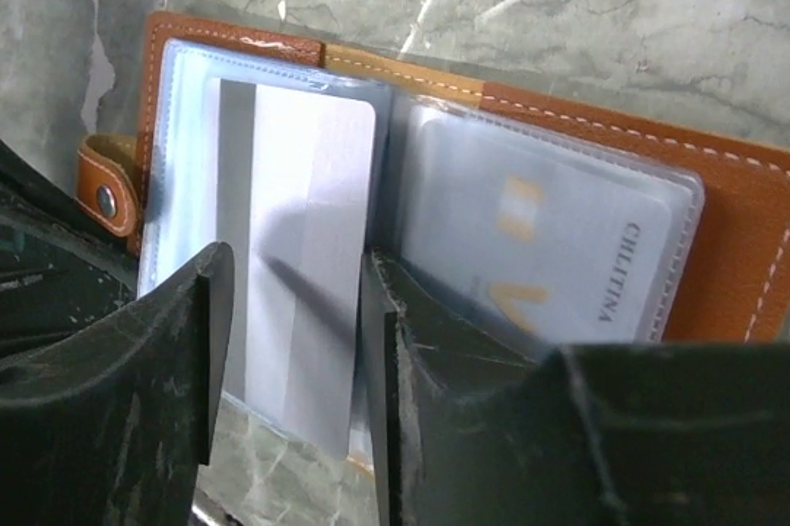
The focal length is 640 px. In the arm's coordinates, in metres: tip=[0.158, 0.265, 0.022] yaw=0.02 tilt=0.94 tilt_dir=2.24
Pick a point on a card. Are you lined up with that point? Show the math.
Card: at (304, 186)
Spot straight below the gripper: (298, 259)
Offset right in the image ≈ 0.002 m
Offset up in the image ≈ 0.018 m
Image right, in the arm's axes = (cos(yaw), sin(yaw)) = (cos(0.02), sin(0.02)) = (1.000, 0.020)
Image up, in the arm's axes = (-sin(yaw), cos(yaw)) = (-0.020, 1.000)
Move = offset right * image right + offset up * image up = 0.002 * (1.000, 0.020) + 0.018 * (-0.020, 1.000) = (0.002, 0.018) m
Goal = tip + move = (0.158, 0.265) + (0.002, 0.018) = (0.160, 0.283) m
Length of the move = sqrt(0.002^2 + 0.018^2) = 0.018 m
Lined up (within 0.02 m)? 0.018 < 0.02, so yes
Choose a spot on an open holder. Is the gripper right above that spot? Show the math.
Open holder: at (742, 200)
Spot straight below the gripper: (298, 259)
Offset right in the image ≈ 0.085 m
Offset up in the image ≈ 0.023 m
Image right, in the arm's axes = (cos(yaw), sin(yaw)) = (cos(0.02), sin(0.02)) = (1.000, 0.020)
Image up, in the arm's axes = (-sin(yaw), cos(yaw)) = (-0.020, 1.000)
Move = offset right * image right + offset up * image up = 0.085 * (1.000, 0.020) + 0.023 * (-0.020, 1.000) = (0.085, 0.025) m
Goal = tip + move = (0.158, 0.265) + (0.085, 0.025) = (0.243, 0.290) m
Length of the move = sqrt(0.085^2 + 0.025^2) = 0.089 m
Lined up (within 0.02 m)? 0.089 >= 0.02, so no
